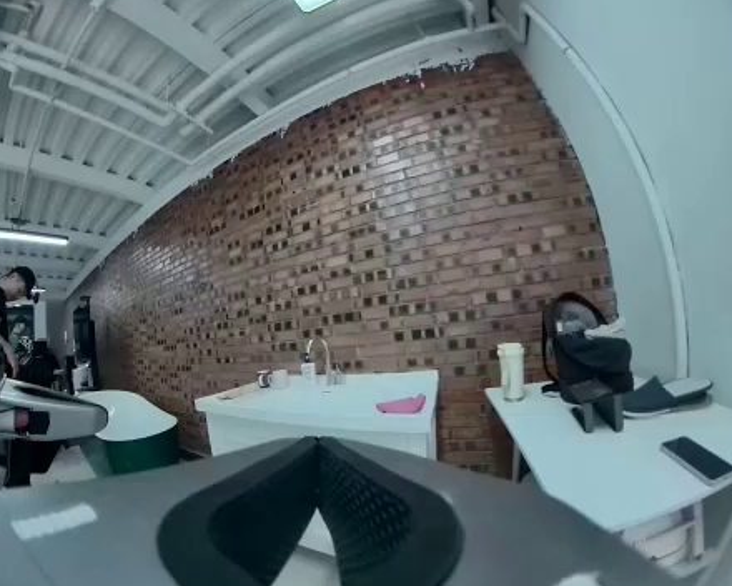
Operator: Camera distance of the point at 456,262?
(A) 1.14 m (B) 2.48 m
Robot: (A)
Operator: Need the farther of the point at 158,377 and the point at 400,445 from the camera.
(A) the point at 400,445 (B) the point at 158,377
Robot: (B)
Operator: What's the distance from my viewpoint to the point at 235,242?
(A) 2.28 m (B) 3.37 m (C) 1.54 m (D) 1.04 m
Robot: (C)
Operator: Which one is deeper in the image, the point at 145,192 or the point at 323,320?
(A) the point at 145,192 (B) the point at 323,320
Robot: (A)
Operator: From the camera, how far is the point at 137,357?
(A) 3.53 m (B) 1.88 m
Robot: (B)
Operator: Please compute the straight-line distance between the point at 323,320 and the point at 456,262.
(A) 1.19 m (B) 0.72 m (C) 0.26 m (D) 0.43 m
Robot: (B)
